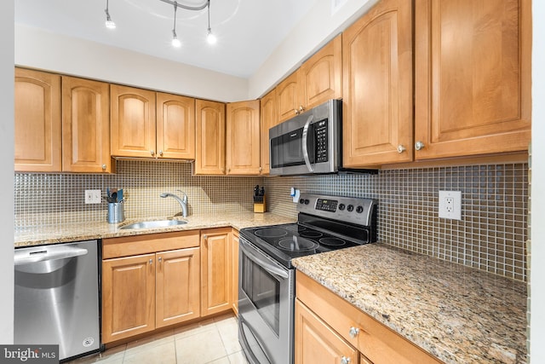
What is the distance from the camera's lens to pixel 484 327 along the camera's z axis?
0.57 metres

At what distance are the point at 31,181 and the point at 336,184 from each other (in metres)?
2.56

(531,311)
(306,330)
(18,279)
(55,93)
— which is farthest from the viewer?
(55,93)

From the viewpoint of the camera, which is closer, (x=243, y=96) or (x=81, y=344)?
(x=81, y=344)

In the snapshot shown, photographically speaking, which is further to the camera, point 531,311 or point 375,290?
point 375,290

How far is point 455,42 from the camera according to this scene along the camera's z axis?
756mm

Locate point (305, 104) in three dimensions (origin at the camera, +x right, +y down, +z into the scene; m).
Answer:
(0.23, -0.55, 1.54)

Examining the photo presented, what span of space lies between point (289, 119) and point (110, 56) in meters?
1.65

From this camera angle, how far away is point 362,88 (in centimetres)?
110

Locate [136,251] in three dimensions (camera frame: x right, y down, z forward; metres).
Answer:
(-1.05, 0.54, 1.67)

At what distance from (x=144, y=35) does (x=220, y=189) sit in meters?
1.60

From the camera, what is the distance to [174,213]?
2.37 metres

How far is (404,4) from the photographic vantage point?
905 millimetres

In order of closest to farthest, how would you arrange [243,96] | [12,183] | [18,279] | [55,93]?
1. [12,183]
2. [18,279]
3. [55,93]
4. [243,96]

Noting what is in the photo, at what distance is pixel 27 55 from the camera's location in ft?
5.26

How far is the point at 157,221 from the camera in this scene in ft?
7.25

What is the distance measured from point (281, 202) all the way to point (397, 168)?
1353 millimetres

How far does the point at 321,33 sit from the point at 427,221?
1.25m

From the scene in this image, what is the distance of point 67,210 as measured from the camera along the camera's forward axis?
1949mm

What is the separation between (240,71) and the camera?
2311 mm

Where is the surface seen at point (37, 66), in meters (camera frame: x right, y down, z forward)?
(-1.78, -0.87, 1.63)

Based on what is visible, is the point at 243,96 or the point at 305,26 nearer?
the point at 305,26

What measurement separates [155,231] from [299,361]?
1.34m
